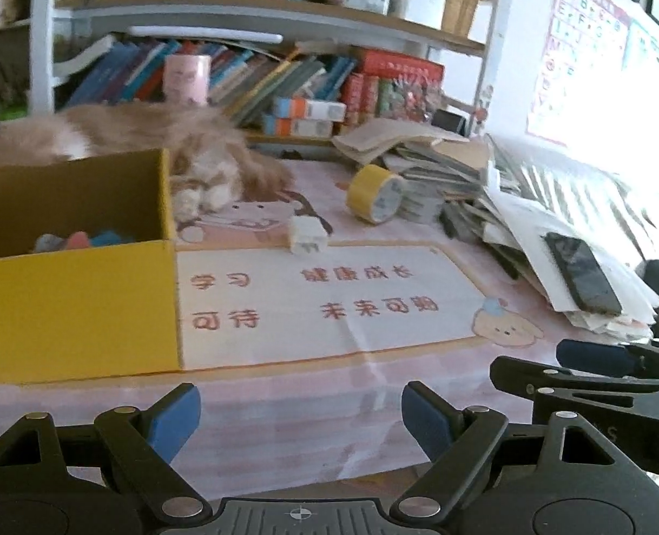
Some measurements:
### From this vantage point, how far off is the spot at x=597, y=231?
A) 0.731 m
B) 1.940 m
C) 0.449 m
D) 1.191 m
D

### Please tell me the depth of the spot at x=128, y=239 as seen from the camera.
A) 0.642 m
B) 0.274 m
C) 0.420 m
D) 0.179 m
C

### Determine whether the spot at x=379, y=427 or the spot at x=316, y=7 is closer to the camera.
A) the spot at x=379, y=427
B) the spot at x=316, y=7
A

